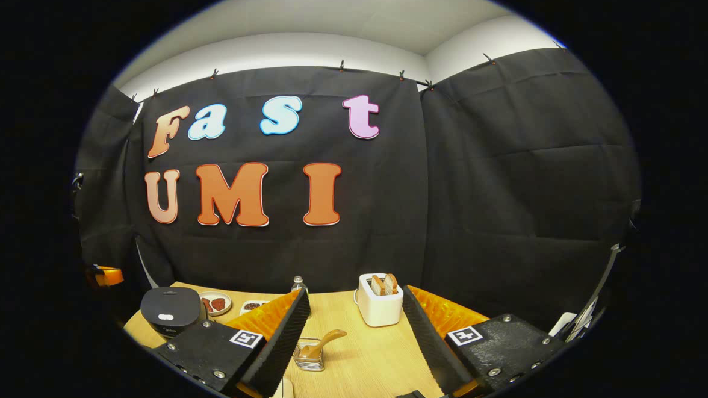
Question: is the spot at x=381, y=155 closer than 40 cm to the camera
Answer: no

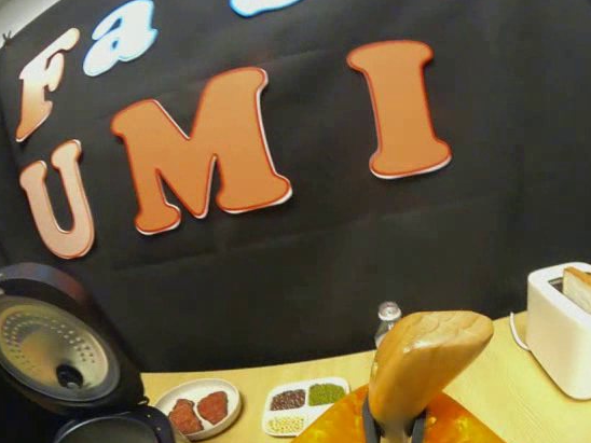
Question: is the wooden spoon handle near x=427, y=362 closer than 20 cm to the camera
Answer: yes

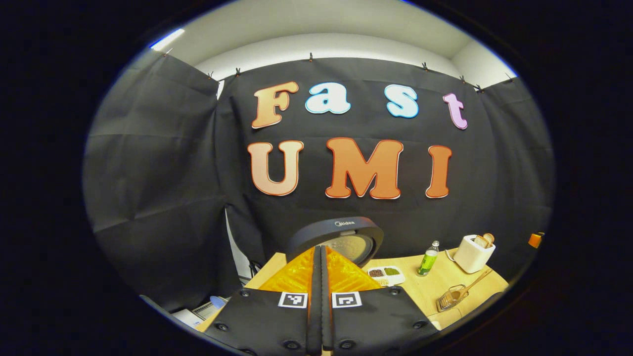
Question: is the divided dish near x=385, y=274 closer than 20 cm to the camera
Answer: no

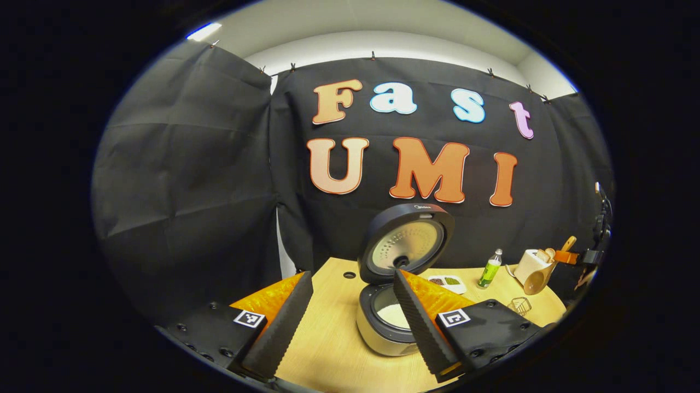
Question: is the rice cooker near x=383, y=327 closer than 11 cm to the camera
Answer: no

